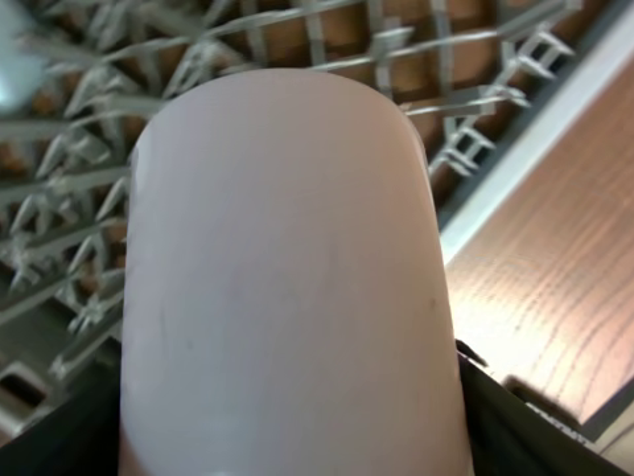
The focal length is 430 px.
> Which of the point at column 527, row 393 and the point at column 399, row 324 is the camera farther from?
The point at column 527, row 393.
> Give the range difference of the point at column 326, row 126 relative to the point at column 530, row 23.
Approximately -18.6 cm.
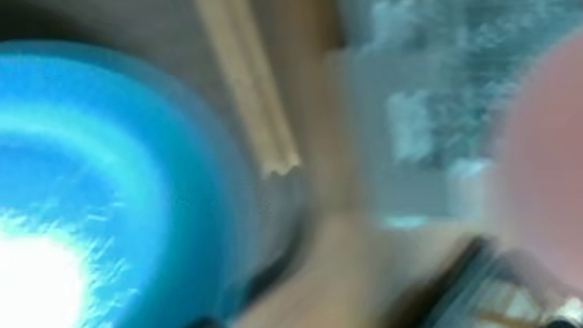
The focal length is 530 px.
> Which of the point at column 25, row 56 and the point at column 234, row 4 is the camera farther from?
The point at column 234, row 4.
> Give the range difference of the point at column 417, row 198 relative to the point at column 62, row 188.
Approximately 14.2 cm.
